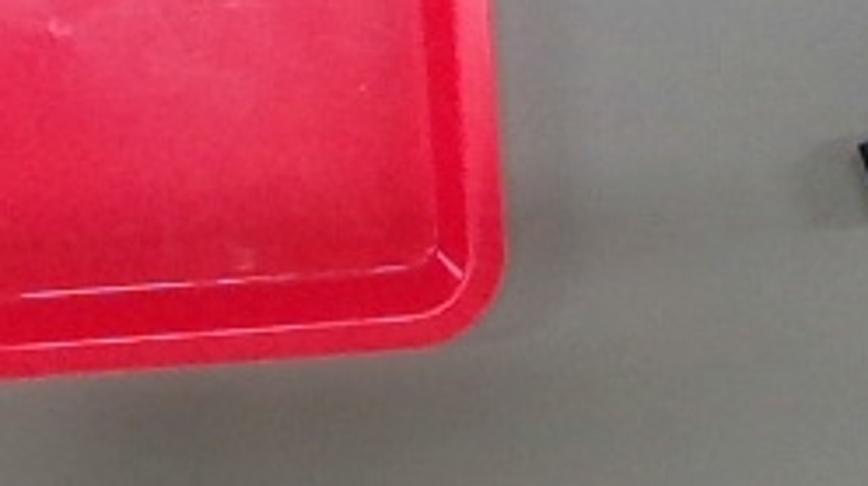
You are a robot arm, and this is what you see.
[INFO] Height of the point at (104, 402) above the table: 0.000 metres.
